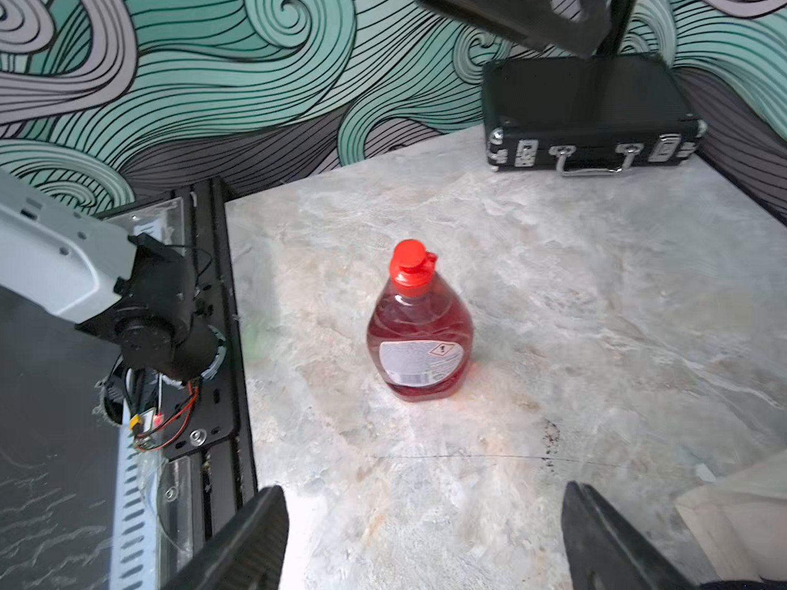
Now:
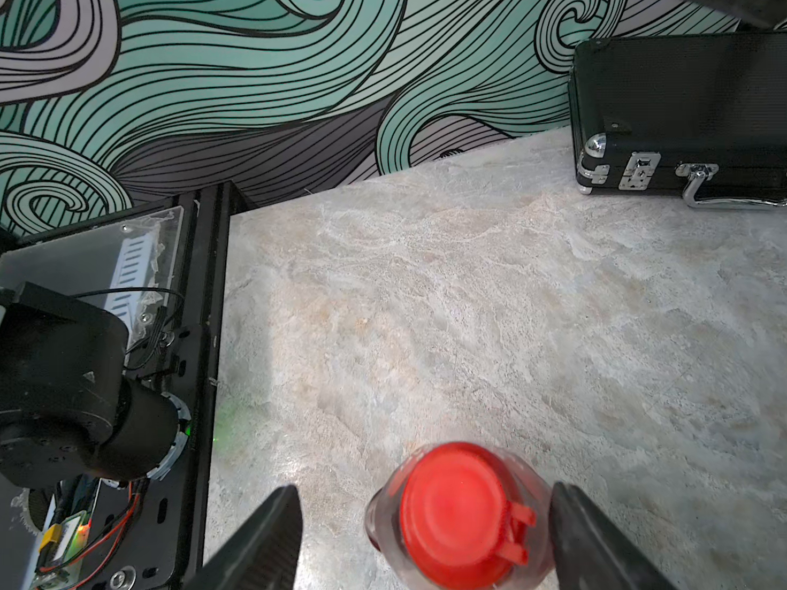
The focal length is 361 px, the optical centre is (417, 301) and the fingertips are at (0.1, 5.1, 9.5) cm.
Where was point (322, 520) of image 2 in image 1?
[330, 388]
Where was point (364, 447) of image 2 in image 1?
[354, 344]
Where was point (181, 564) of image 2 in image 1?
[236, 425]
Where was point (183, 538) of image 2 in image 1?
[235, 411]
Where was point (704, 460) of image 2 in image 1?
[565, 323]
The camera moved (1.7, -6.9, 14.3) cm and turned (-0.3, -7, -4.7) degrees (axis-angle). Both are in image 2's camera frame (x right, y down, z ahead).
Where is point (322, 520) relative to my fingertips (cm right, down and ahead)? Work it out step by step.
Match in image 1: (330, 388)
Lens distortion: small
With the camera's turn undone = (330, 388) rotated by (0.3, 7, 4.7) degrees = (369, 379)
Parallax in y = 379 - 520 = -141 px
Pixels from centre = 379 - 301 = 78 px
Depth = (focal length * move down - pixels from centre * move ahead) / parallax = (361 * (-6.9) - 78 * 14.3) / (-141) = (-2490.9 - 1115.4) / (-141) = -3606.3 / (-141) = 25.6 cm
Right of the camera ~ -6.7 cm
Down from the camera ~ 14.5 cm
From the fingertips = (right, down, depth) - fingertips = (-6.7, 14.5, 25.6) - (0.1, 5.1, 9.5) = (-6.8, 9.4, 16.1) cm
Is that point where the fingertips would close? no
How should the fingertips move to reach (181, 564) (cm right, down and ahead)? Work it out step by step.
Match in image 1: (236, 425)
Lens distortion: small
With the camera's turn undone = (236, 425) rotated by (0.3, 7, 4.7) degrees = (280, 404)
Parallax in y = 404 - 564 = -160 px
Pixels from centre = 404 - 301 = 103 px
Depth = (focal length * move down - pixels from centre * move ahead) / parallax = (361 * (-6.9) - 103 * 14.3) / (-160) = (-2490.9 - 1472.9) / (-160) = -3963.8 / (-160) = 24.8 cm
Right of the camera ~ -16.3 cm
Down from the camera ~ 16.9 cm
From the fingertips = (right, down, depth) - fingertips = (-16.3, 16.9, 24.8) - (0.1, 5.1, 9.5) = (-16.4, 11.8, 15.3) cm
Is that point where the fingertips would close? no
